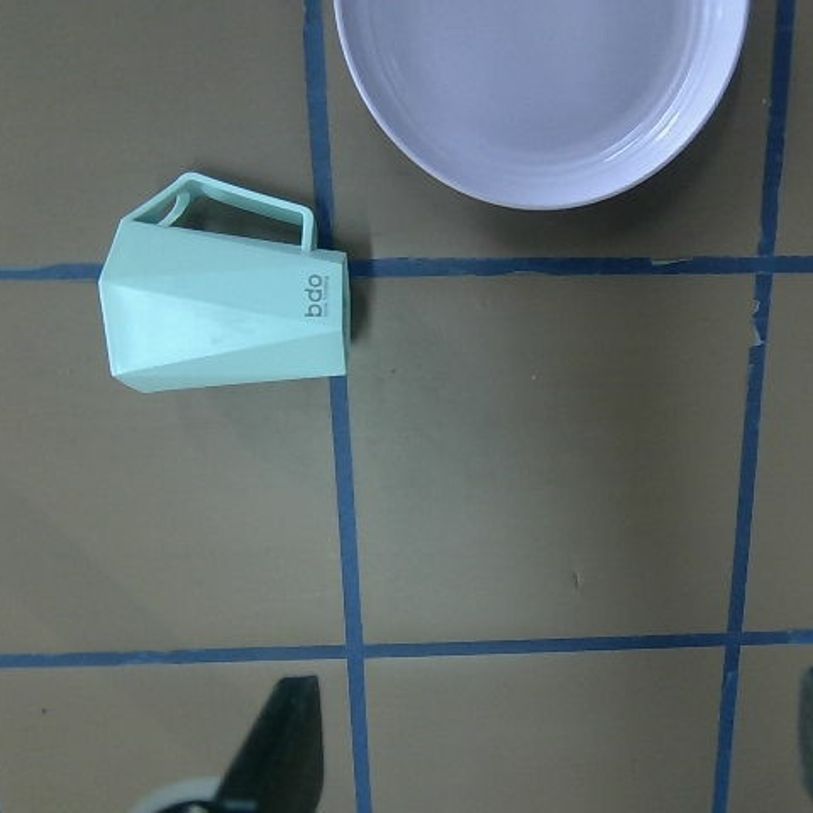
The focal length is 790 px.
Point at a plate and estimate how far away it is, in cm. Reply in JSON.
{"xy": [529, 102], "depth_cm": 40.9}
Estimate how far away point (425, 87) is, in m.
0.403
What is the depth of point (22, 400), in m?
0.443
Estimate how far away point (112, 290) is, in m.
0.358
